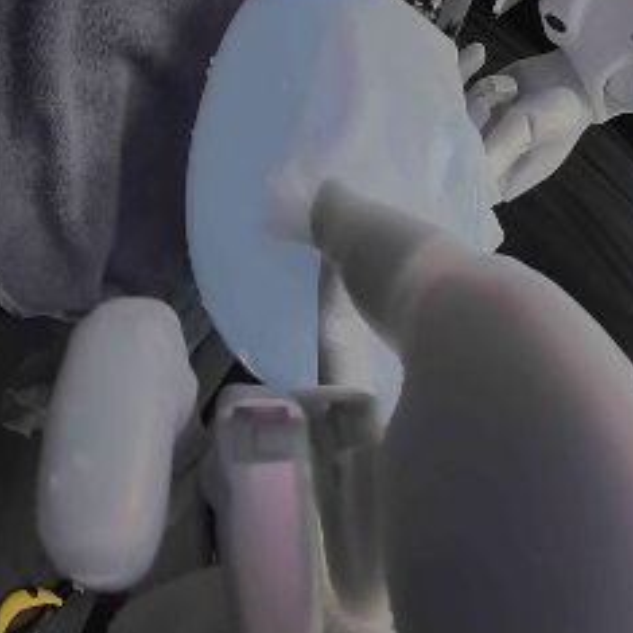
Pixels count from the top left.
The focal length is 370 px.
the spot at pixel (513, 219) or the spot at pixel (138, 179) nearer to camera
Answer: spot at pixel (138, 179)
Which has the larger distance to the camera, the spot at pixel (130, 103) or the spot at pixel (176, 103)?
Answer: spot at pixel (176, 103)
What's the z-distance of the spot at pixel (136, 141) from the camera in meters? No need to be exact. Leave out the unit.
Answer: 0.17
